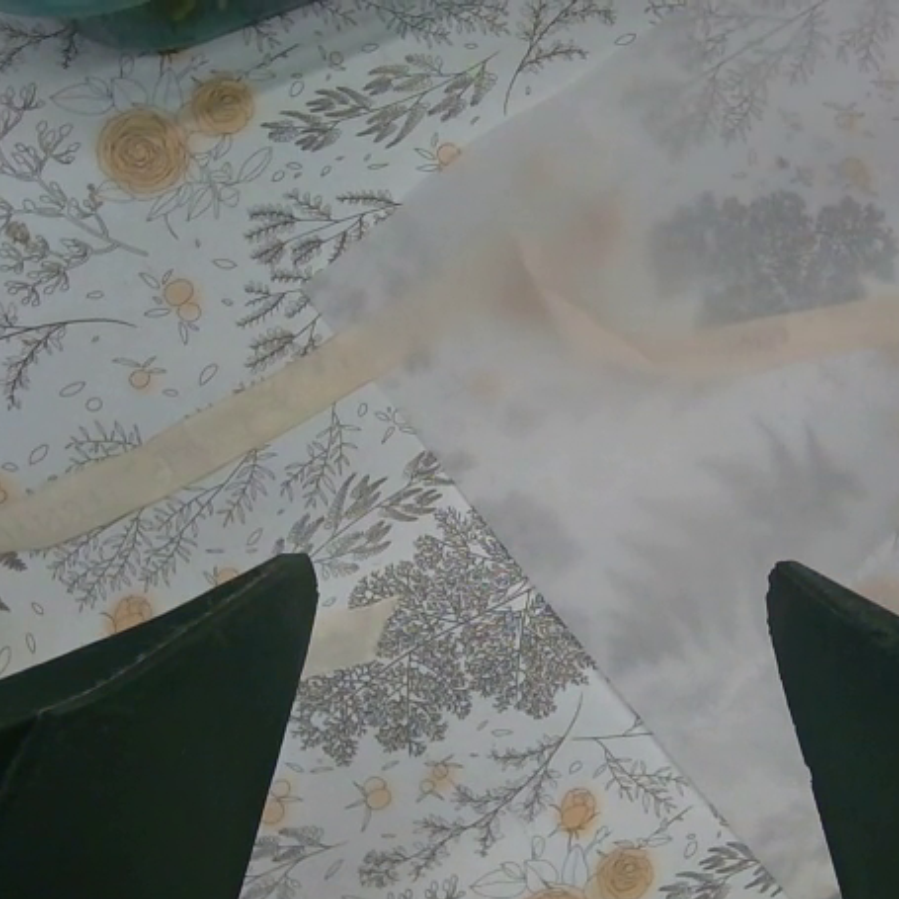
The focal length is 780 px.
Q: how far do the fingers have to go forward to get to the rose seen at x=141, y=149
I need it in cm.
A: 25.3 centimeters.
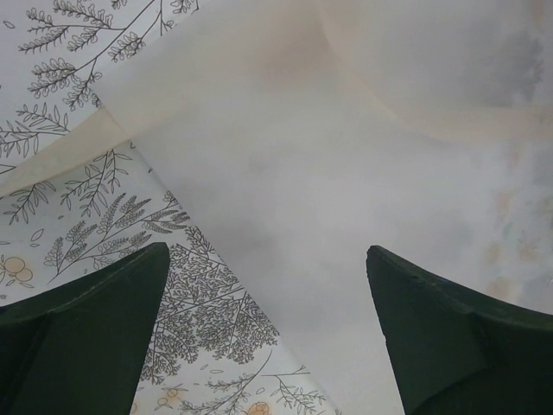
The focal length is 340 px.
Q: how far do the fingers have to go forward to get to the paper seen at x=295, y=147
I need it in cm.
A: 8.2 centimeters.
